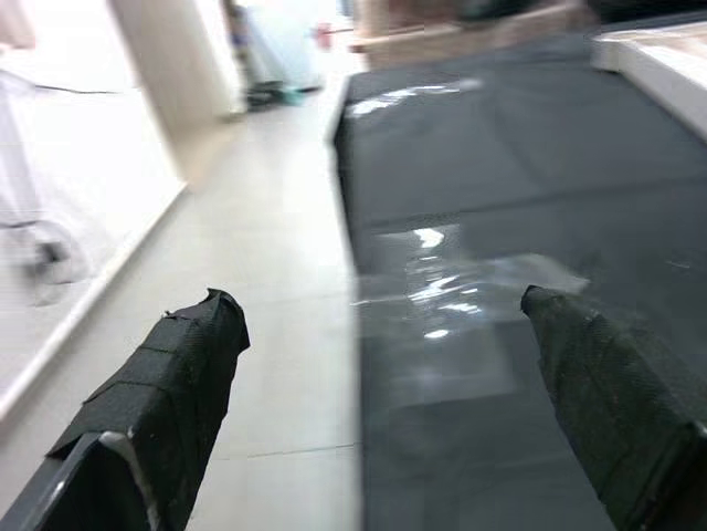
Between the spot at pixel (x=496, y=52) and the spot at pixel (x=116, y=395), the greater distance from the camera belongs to the spot at pixel (x=496, y=52).
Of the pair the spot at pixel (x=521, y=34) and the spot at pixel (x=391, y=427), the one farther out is the spot at pixel (x=521, y=34).
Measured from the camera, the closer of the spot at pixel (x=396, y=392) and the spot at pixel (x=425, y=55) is the spot at pixel (x=396, y=392).
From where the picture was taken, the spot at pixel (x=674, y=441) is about 0.060 m away.
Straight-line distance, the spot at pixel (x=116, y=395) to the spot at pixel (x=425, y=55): 1.160 m.
